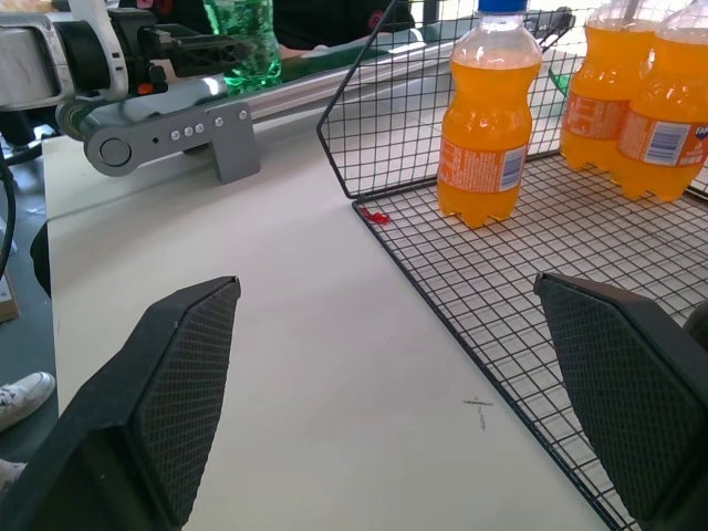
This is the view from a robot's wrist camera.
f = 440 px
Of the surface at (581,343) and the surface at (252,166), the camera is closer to the surface at (581,343).
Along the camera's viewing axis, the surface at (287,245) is 33.3 cm out.
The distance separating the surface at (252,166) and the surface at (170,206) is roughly 8.8 cm.
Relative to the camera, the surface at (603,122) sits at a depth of 35.7 cm.
